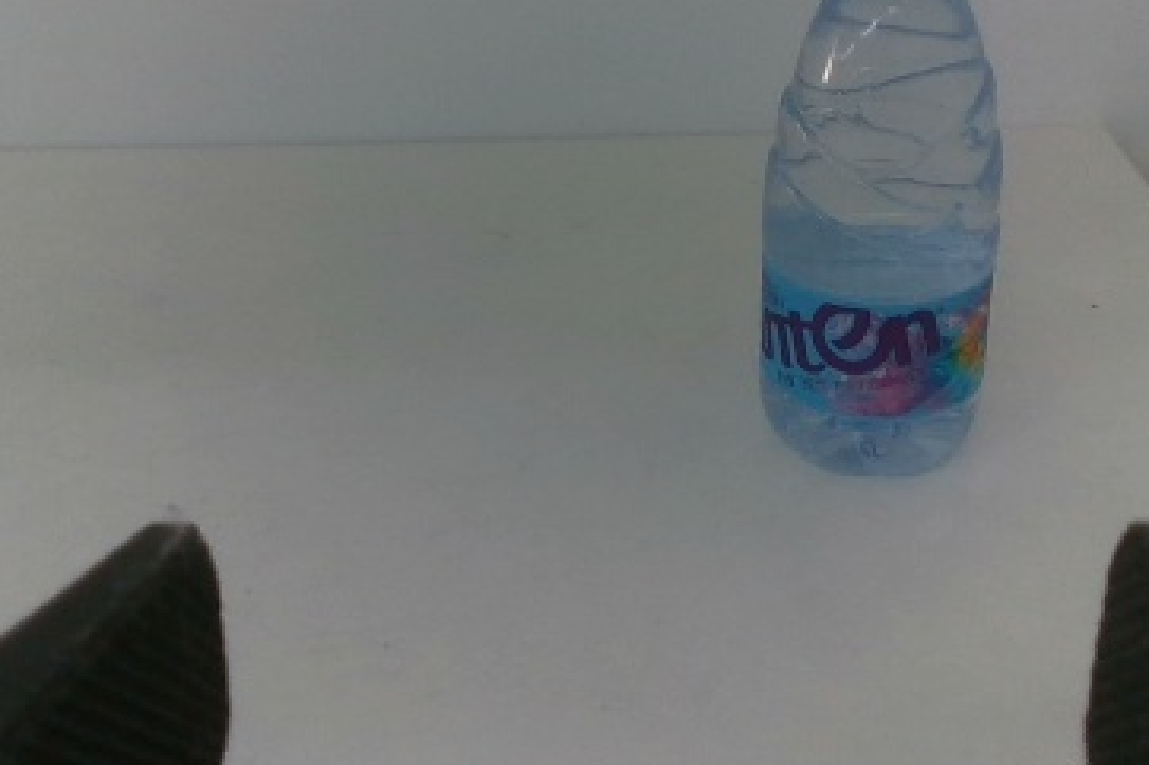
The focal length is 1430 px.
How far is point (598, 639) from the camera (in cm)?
36.0
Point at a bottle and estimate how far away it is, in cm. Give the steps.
Location: (883, 163)
Edges: (769, 169), (997, 182)
Size in pixels = √((997 - 769)² + (182 - 169)²) = 228 px
Actual size ≈ 6.0 cm
Depth = focal length · actual size / size in pixels = 1430 · 6.0 / 228 = 37.6 cm
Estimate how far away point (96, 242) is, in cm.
56.0
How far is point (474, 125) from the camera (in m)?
0.646
